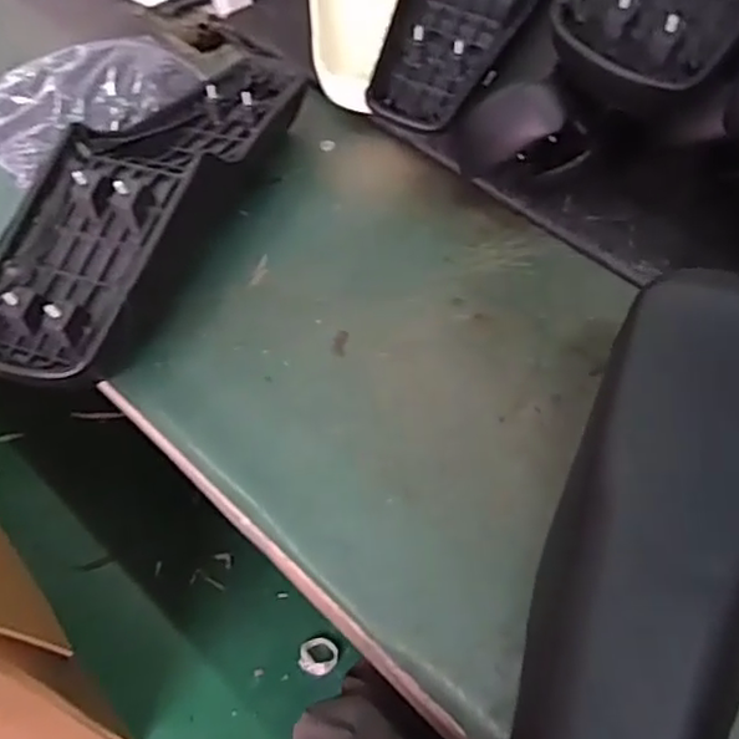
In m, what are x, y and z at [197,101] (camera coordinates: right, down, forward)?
(-0.208, -0.327, 0.995)

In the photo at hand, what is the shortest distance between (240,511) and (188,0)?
0.913 metres

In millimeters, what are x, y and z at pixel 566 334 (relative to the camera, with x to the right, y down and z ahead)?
(209, -36, 786)

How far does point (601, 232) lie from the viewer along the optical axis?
853mm

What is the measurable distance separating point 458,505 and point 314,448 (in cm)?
15.2

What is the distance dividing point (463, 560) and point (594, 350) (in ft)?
0.913

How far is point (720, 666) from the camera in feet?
1.563

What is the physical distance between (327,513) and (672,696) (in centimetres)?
32.7

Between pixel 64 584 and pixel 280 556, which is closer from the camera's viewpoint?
pixel 280 556

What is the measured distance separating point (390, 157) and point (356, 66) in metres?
0.136

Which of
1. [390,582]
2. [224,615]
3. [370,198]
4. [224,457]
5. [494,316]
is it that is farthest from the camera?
[224,615]

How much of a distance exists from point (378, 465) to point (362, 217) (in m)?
0.364

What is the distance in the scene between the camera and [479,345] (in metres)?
0.779

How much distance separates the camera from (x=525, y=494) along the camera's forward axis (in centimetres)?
65.0

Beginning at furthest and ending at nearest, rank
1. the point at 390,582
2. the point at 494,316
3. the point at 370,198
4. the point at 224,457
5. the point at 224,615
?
the point at 224,615, the point at 370,198, the point at 494,316, the point at 224,457, the point at 390,582

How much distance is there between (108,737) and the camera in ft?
3.986

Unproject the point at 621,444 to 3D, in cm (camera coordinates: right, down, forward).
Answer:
(19.4, 5.8, 56.2)

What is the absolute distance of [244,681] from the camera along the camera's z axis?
132.3 centimetres

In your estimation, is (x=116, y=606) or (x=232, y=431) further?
(x=116, y=606)

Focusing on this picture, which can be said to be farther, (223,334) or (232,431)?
(223,334)

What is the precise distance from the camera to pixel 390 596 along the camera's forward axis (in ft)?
2.006

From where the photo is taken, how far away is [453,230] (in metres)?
0.901

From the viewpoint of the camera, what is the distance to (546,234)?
2.898ft
